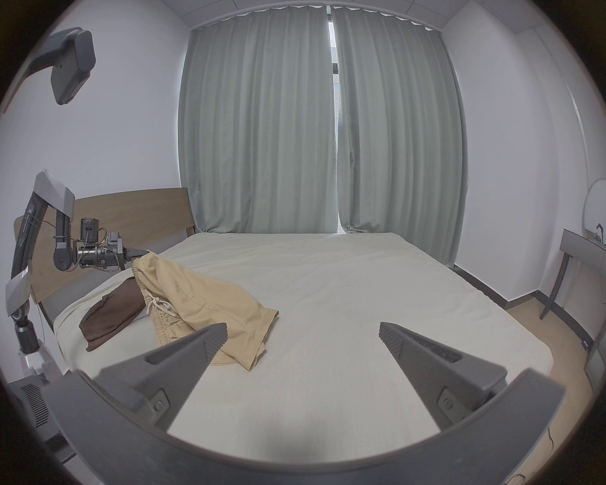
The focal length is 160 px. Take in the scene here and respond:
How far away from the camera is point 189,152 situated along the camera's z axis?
49.01 inches

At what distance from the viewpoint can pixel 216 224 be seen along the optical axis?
4.902ft

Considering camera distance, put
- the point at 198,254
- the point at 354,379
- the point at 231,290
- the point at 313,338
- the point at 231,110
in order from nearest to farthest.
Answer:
the point at 354,379 < the point at 313,338 < the point at 231,290 < the point at 198,254 < the point at 231,110

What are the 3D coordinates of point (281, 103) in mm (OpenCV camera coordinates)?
(-183, -1171, 1118)

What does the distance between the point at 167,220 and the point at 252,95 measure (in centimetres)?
131.4

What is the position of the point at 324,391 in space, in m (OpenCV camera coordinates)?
(0.045, 0.300, 0.260)

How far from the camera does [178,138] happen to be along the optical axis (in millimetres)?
1184

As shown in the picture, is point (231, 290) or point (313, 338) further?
point (231, 290)

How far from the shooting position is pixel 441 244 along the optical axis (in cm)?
135.9

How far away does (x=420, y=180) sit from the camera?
4.003ft

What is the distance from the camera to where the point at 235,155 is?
129.4cm

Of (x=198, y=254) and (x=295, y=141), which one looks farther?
(x=295, y=141)

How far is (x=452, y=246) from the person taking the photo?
1377 mm

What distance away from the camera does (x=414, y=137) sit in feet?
3.700

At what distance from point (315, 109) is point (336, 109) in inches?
7.20

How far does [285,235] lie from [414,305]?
43.36 inches

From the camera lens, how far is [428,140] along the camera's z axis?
1.097 meters

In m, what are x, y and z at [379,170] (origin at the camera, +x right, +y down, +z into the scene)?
(0.648, -0.612, 1.245)

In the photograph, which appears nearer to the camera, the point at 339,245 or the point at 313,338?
the point at 313,338

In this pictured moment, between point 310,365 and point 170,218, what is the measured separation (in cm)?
151.2

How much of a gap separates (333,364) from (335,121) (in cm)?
158.1

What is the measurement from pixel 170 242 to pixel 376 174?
1871mm

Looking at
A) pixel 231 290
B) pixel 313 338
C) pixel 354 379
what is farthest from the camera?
pixel 231 290
